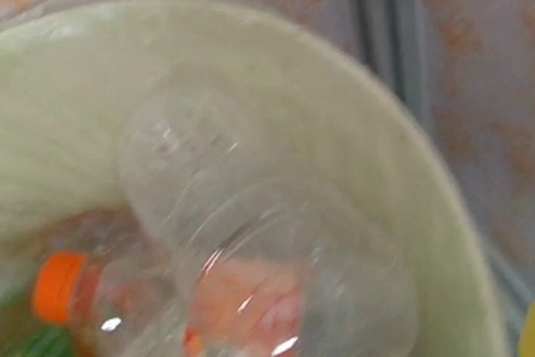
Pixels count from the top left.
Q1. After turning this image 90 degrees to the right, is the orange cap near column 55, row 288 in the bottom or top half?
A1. Top.

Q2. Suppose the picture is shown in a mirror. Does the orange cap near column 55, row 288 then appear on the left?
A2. No.

